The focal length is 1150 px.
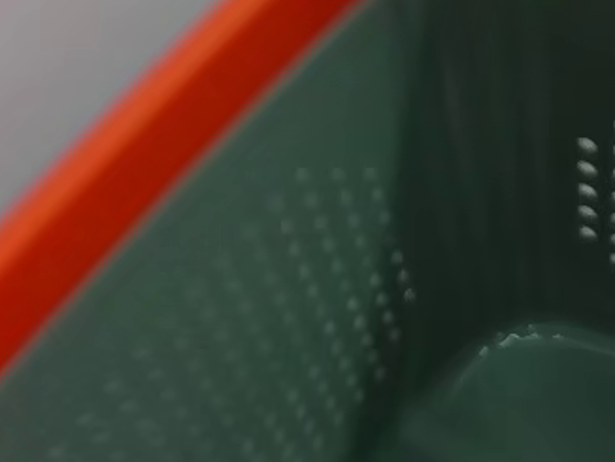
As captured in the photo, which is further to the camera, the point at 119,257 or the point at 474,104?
the point at 474,104

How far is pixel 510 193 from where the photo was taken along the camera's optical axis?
34.6 centimetres

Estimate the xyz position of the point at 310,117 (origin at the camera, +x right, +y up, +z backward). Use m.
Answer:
(0.001, 0.028, -0.284)

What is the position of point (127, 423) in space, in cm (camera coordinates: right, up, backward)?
(-4.4, -4.7, -27.8)

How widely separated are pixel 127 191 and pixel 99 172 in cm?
1.0

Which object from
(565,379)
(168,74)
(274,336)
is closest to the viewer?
(168,74)

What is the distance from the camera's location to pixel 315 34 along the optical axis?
0.890 feet

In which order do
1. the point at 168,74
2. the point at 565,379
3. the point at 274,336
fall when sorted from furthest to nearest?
the point at 565,379
the point at 274,336
the point at 168,74

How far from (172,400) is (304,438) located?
0.073m

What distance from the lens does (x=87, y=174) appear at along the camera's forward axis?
23.7 centimetres

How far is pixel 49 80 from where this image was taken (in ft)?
0.951

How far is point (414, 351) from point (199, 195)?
0.140 meters

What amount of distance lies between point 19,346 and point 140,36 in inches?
4.09

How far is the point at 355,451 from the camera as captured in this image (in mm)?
379

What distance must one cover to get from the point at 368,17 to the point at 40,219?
97 mm

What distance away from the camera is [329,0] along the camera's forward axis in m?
0.270

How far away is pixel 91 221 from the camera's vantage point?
0.795 ft

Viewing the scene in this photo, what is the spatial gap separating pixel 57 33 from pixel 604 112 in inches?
5.64

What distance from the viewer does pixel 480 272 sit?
376mm

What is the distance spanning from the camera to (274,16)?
0.848 ft

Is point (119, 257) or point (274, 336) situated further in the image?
point (274, 336)

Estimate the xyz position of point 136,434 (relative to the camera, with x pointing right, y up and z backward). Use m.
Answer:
(-0.043, -0.051, -0.283)
